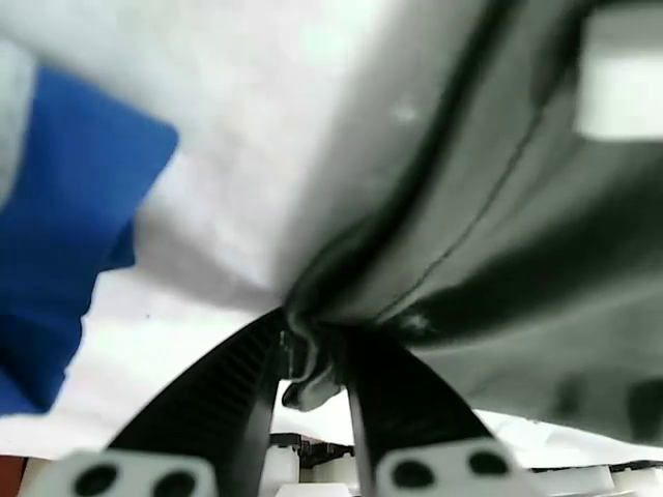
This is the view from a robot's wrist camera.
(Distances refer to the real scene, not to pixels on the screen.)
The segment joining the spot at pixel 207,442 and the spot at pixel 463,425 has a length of 0.046 m.
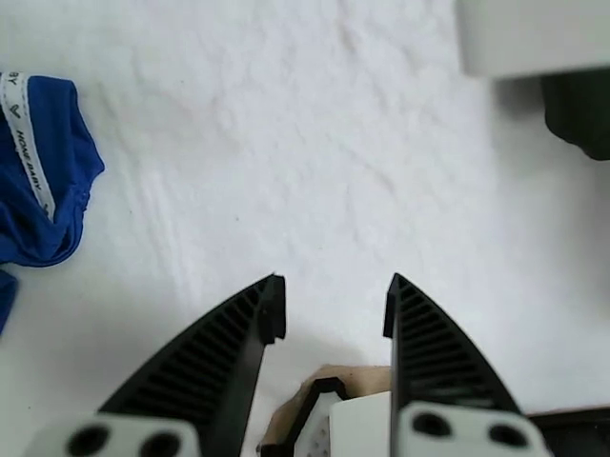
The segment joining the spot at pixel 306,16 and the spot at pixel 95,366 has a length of 0.226 m.
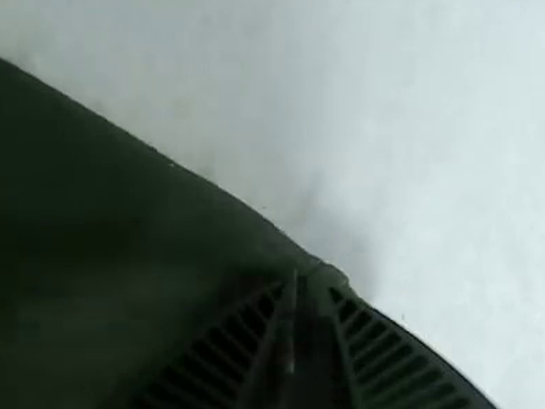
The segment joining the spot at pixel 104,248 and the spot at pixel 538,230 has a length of 0.100 m.
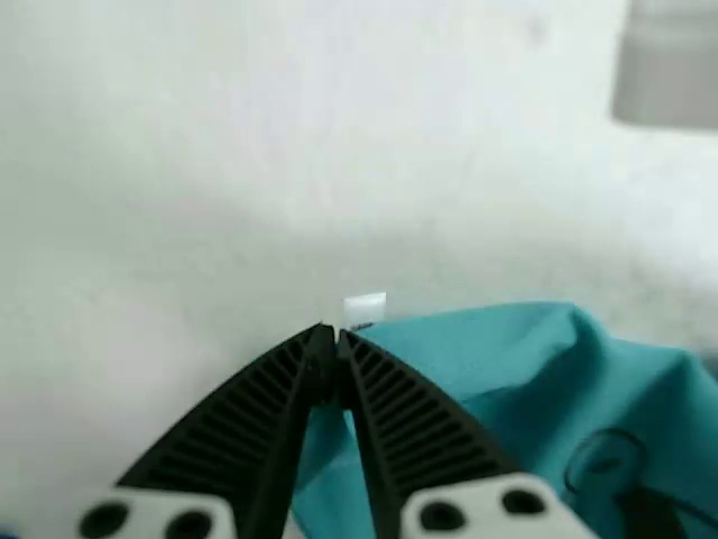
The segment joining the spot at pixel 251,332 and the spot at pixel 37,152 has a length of 0.100 m.
